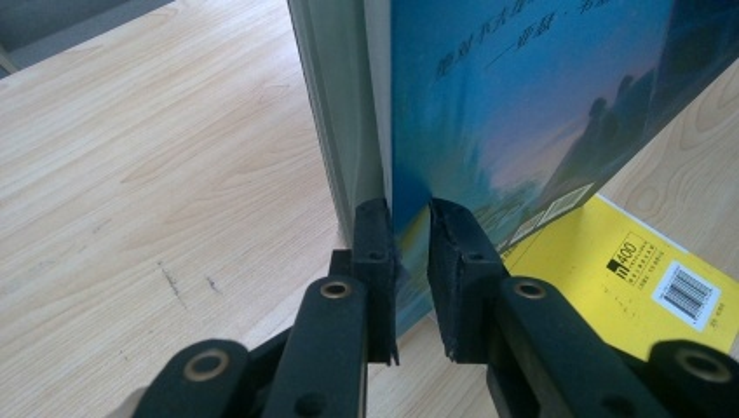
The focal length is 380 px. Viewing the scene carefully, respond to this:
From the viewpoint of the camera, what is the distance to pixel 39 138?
0.310 metres

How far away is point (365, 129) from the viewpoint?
86mm

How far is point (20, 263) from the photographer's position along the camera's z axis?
0.258 metres

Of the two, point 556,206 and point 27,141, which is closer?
point 556,206

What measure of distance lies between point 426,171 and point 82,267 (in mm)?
270

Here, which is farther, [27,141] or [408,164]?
[27,141]

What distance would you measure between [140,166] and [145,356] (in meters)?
0.148

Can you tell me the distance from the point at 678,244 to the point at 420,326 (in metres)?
0.179

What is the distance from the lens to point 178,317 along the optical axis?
0.787 ft

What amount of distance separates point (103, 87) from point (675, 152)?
492 mm

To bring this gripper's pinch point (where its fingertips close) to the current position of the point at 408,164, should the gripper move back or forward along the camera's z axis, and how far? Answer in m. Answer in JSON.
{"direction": "back", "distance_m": 0.026}

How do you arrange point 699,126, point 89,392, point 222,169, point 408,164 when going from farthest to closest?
1. point 699,126
2. point 222,169
3. point 89,392
4. point 408,164

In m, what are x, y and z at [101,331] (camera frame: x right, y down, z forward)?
(-0.169, 0.077, 0.236)

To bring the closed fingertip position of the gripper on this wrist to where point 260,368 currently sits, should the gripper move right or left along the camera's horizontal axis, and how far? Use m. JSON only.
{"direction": "left", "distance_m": 0.028}

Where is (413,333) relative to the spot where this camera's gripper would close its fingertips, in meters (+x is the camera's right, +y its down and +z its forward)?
(0.018, 0.070, 0.122)

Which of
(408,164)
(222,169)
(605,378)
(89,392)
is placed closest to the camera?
(605,378)

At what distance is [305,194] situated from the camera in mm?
284

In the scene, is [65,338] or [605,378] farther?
[65,338]

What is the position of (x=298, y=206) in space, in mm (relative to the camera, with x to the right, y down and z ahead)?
(-53, -2, 279)

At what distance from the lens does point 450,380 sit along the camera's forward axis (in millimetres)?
223

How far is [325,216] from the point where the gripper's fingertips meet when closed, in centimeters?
16.7

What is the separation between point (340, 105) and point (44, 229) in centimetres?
29.9

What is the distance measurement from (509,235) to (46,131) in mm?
374

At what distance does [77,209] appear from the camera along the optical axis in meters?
0.278

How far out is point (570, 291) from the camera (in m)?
0.229

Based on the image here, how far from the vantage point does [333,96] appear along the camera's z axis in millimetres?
80

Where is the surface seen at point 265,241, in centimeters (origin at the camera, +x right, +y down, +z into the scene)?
(-7.3, 2.2, 26.6)
